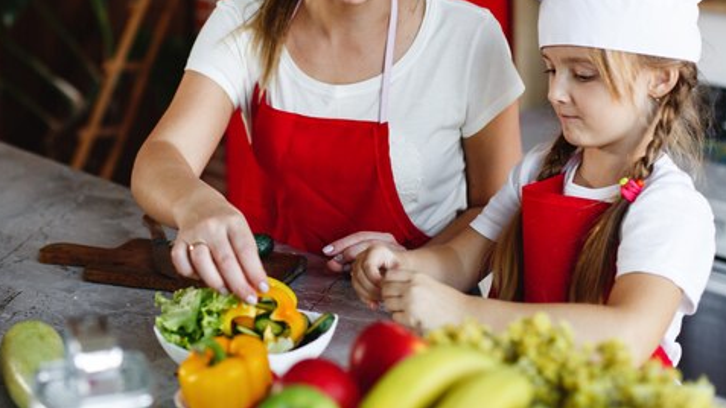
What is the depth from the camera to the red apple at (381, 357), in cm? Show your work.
Edges: (359, 389), (421, 337)
True span across the line of sight ≈ 7.9 cm
Span in the image = sqrt((421 - 359)^2 + (389 - 337)^2) = 81 px
Focal length ≈ 1070 px
Depth = focal length * true span / span in the image = 1070 * 7.9 / 81 = 104.4 cm
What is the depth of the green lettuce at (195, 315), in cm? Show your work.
Edges: (154, 301), (237, 301)
True span across the line of sight ≈ 11.1 cm
Span in the image = 237 - 154 = 83 px
Depth = focal length * true span / span in the image = 1070 * 11.1 / 83 = 143.1 cm
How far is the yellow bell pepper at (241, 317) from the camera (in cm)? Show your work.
Edges: (222, 315), (260, 315)
True span across the line of sight ≈ 4.9 cm
Span in the image = 260 - 222 = 38 px
Depth = focal length * true span / span in the image = 1070 * 4.9 / 38 = 138.0 cm
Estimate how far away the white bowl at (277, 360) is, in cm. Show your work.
Edges: (156, 339), (339, 322)
True span across the line of sight ≈ 23.5 cm
Span in the image = sqrt((339 - 156)^2 + (339 - 322)^2) = 184 px
Depth = focal length * true span / span in the image = 1070 * 23.5 / 184 = 136.7 cm
